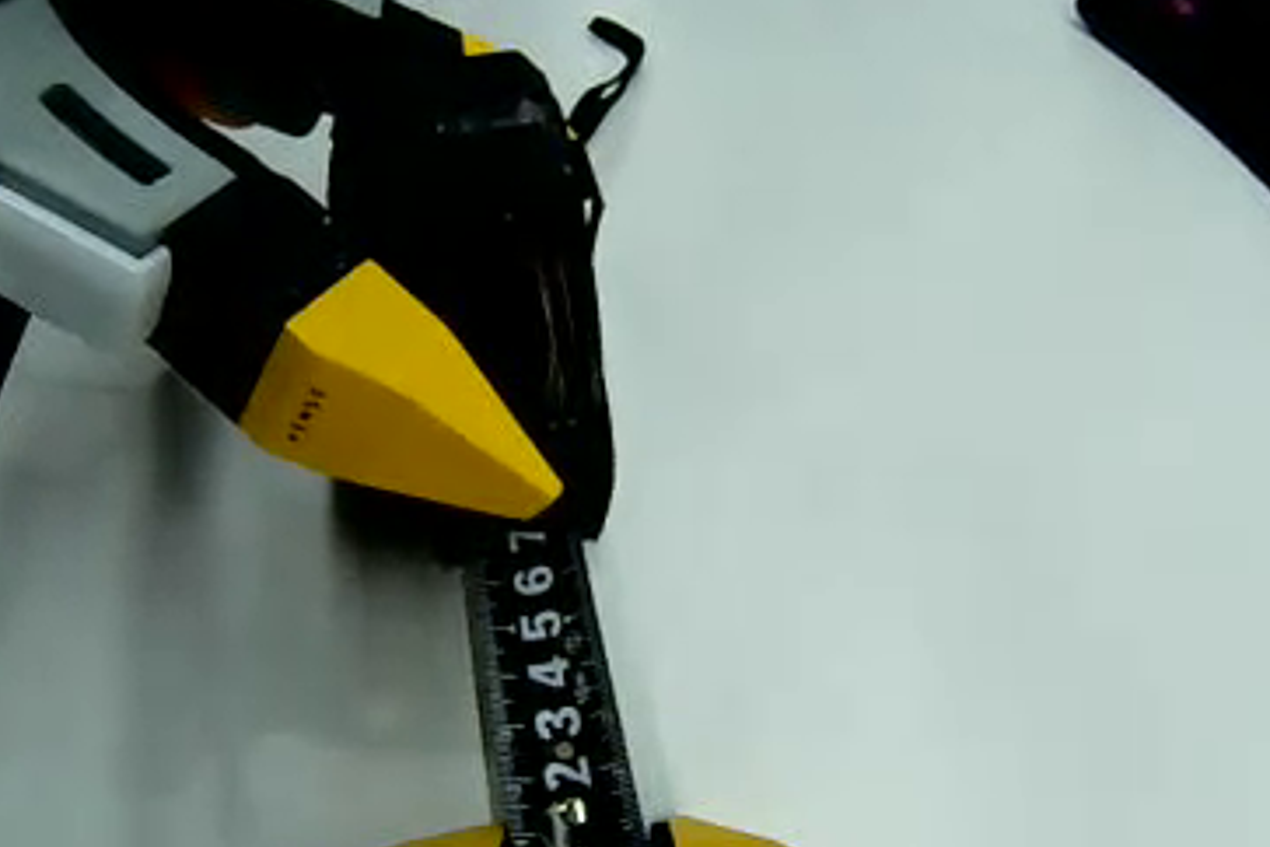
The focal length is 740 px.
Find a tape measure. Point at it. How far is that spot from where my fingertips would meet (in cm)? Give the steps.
Where the fingertips would meet: at (607, 797), depth ~ 12.5 cm
Tape measure: at (565, 799), depth ~ 11.8 cm
Forward = object depth - fingertip depth = 11.8 - 12.5 = -0.7 cm
Right of the fingertips ~ -0.8 cm
Down from the fingertips ~ -0.3 cm
Straight-line distance = sqrt(forward**2 + right**2 + down**2) = sqrt((-0.7)**2 + (-0.8)**2 + (-0.3)**2) = 1.1 cm
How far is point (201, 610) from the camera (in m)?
0.163
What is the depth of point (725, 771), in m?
0.131
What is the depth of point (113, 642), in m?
0.159
